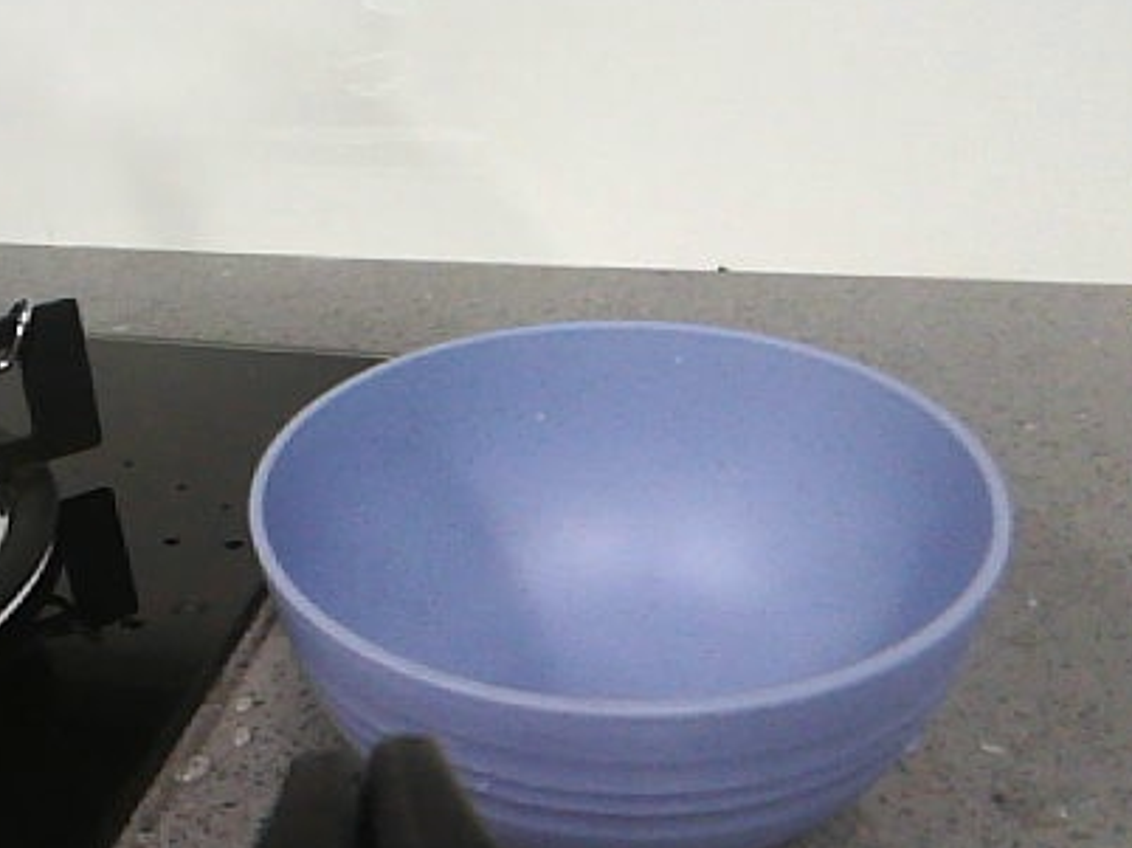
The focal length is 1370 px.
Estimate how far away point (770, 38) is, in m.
0.519
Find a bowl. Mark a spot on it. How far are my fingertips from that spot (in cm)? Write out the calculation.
Where the fingertips would meet: at (379, 846), depth ≈ 11.7 cm
Bowl: at (671, 570), depth ≈ 34.0 cm
Ahead = object depth - fingertip depth = 34.0 - 11.7 = 22.3 cm
Right of the fingertips ≈ 7.3 cm
Down from the fingertips ≈ -0.8 cm
Distance = sqrt(ahead^2 + right^2 + down^2) = sqrt(22.3^2 + 7.3^2 + (-0.8)^2) = 23.5 cm
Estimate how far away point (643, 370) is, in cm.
33.8
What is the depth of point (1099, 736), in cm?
30.7
